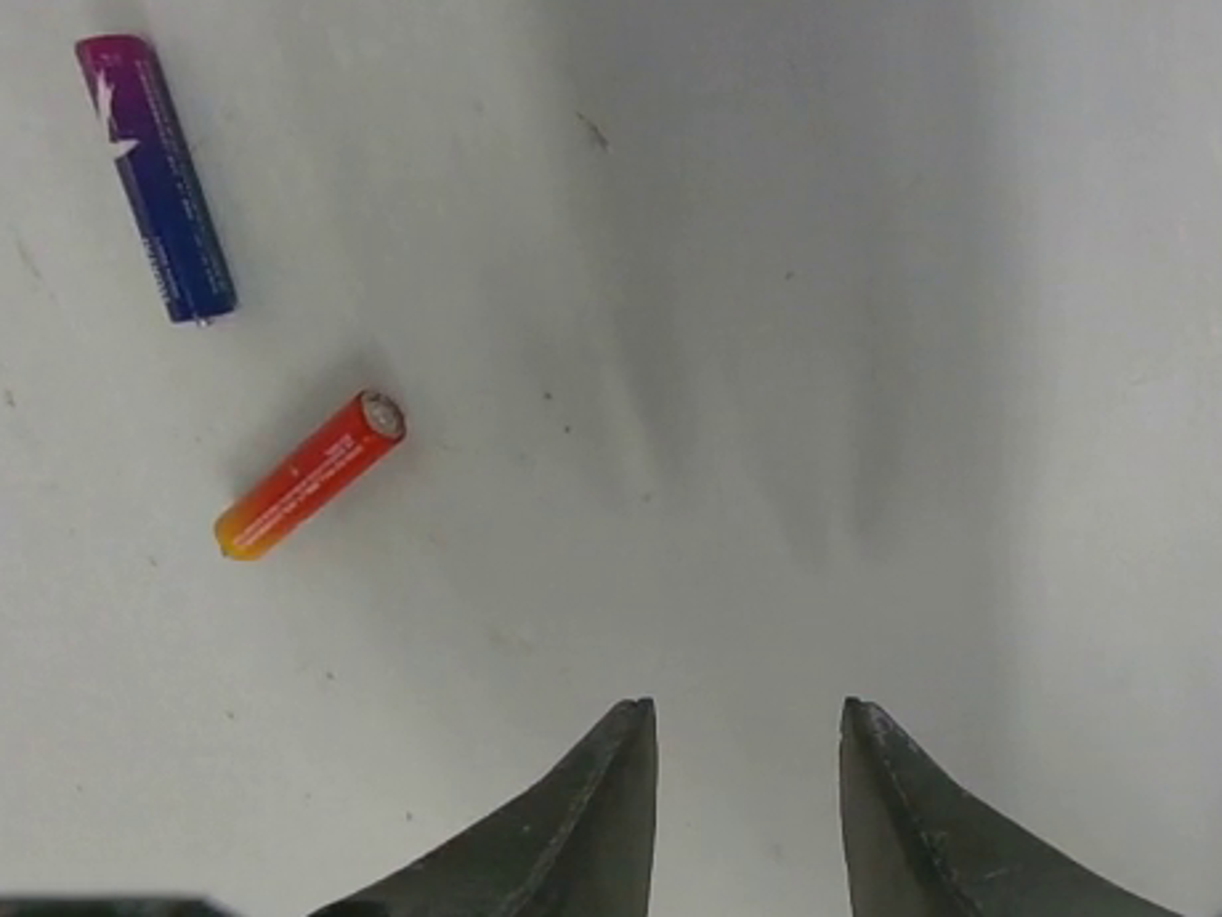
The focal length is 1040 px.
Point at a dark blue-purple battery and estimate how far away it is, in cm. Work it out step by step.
Pixel: (120, 70)
Endpoints: (126, 188), (193, 164)
Span in the image = √((193 − 126)² + (188 − 164)²) = 71 px
Physical span ≈ 1.1 cm
Distance from the camera = focal length × physical span / span in the image = 1040 × 1.1 / 71 = 16.1 cm
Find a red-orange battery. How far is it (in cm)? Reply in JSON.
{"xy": [367, 423], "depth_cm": 17.0}
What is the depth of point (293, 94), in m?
0.16
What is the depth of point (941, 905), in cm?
8.0
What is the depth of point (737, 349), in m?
0.16
